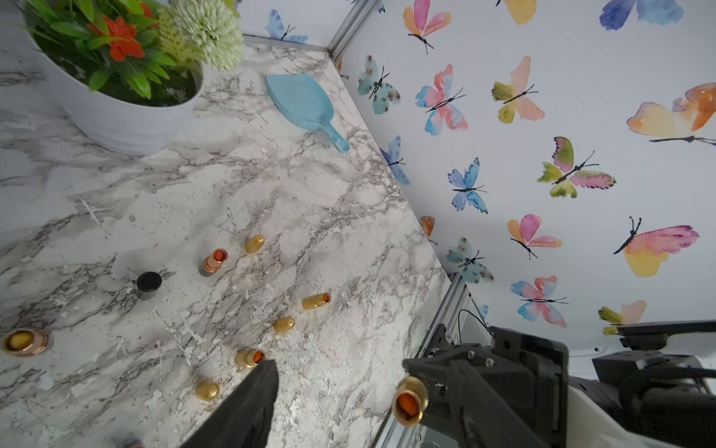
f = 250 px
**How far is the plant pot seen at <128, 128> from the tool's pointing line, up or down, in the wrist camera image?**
Approximately 58 mm up.

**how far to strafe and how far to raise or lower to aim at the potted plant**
195 mm left and 115 mm up, roughly.

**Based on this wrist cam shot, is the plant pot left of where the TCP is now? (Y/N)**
Y.

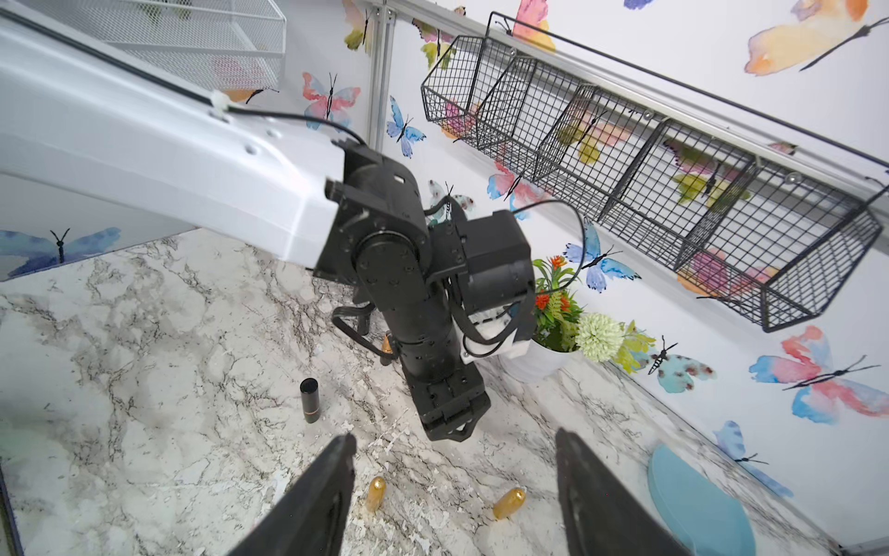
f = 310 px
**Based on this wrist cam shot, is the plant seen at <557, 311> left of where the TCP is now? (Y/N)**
N.

